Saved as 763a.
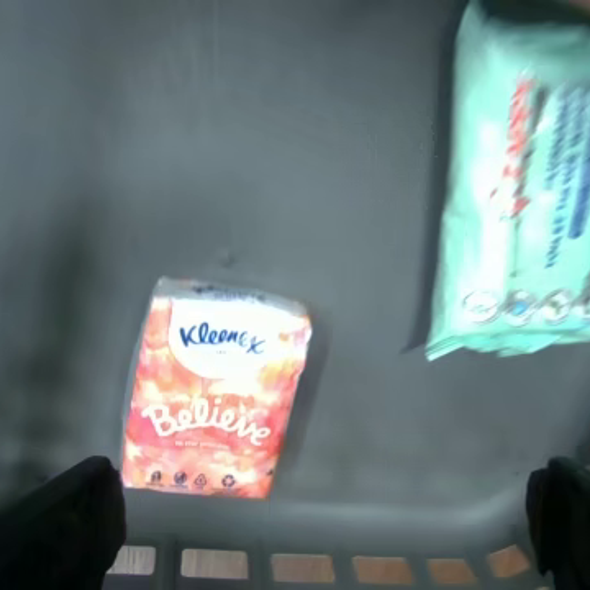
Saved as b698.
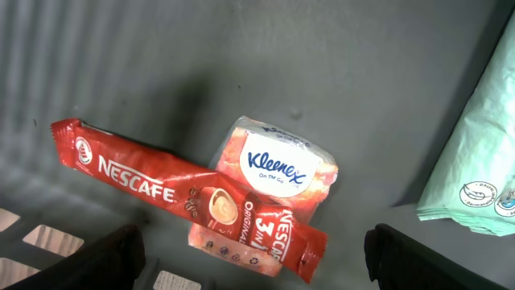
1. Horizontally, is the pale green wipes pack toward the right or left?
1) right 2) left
1)
